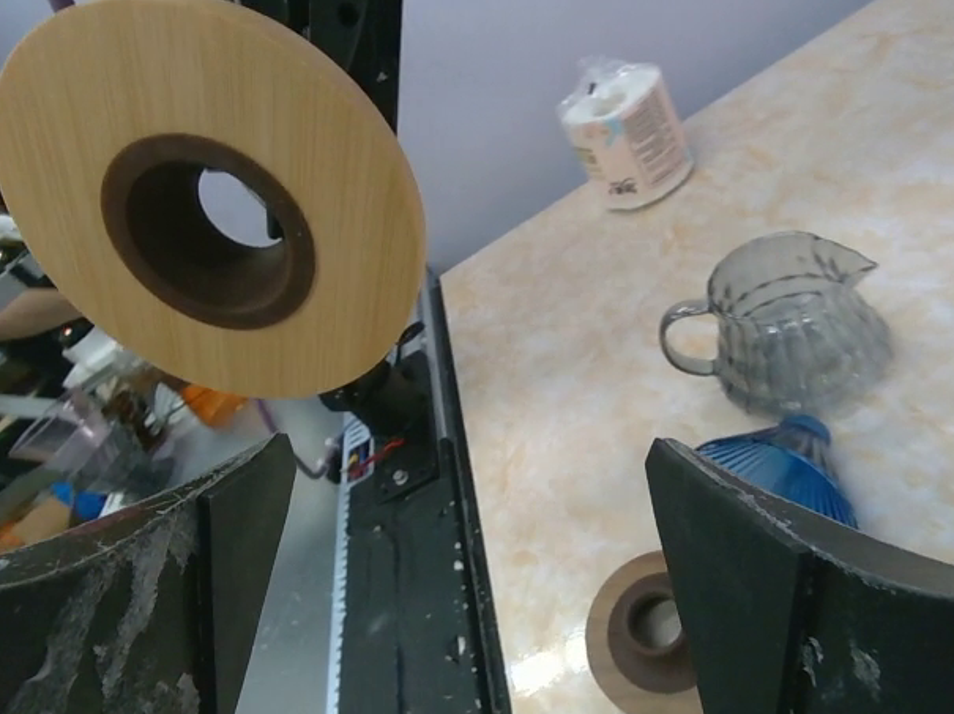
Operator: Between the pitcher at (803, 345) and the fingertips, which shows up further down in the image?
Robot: The fingertips.
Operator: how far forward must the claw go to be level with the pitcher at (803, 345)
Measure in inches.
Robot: ~6.4 inches.
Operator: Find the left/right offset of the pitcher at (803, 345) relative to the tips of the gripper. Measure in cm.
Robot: 19.2 centimeters to the right.
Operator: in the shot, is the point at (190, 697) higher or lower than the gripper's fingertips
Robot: Lower.
